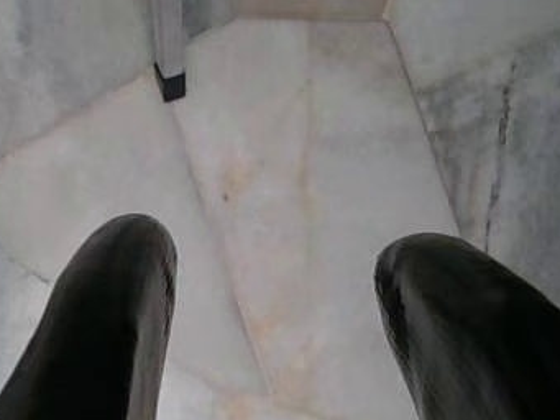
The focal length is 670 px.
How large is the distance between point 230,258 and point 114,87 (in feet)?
0.65

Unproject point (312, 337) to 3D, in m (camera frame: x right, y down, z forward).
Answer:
(0.033, 0.133, 0.699)

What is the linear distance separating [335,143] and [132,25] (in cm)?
23.0

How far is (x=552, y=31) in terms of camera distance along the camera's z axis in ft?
2.48

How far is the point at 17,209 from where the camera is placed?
595 millimetres

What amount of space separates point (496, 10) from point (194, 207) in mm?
372

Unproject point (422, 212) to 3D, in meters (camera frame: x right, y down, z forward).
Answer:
(0.147, 0.004, 0.728)

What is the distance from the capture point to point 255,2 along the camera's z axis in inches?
25.77

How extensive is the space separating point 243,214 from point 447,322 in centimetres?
59.0

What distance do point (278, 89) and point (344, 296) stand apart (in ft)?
0.73

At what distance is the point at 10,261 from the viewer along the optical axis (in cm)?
59.6

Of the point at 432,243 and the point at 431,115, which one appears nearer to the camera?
the point at 432,243

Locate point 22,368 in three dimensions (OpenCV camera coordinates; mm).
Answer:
(-28, 17, 69)

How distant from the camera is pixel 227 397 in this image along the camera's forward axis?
2.213 ft

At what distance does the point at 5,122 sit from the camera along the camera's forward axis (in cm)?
58.7

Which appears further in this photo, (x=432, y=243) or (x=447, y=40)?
(x=447, y=40)

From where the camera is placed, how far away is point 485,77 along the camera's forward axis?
2.420ft

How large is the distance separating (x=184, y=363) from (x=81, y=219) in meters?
0.18

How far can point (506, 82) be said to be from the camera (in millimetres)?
746

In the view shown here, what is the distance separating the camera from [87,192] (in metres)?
0.61

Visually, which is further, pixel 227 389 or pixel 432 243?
pixel 227 389
